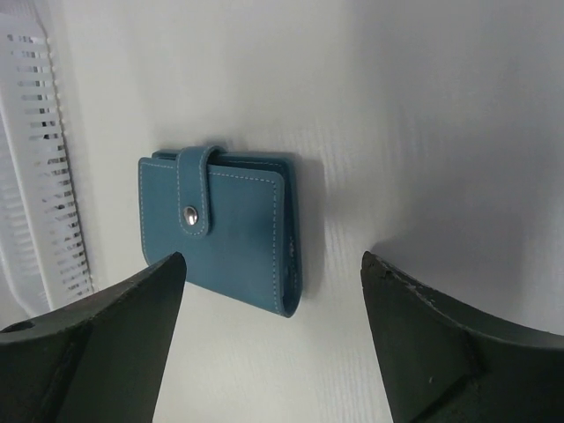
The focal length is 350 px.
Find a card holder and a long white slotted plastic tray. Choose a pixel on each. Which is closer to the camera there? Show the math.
Card holder: at (216, 206), depth ≈ 16.9 cm
Long white slotted plastic tray: at (41, 247), depth ≈ 27.4 cm
Comparison: 16.9 < 27.4
Closer to the camera: card holder
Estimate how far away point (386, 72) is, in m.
0.12
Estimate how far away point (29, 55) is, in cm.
24.1
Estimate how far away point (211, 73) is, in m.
0.17
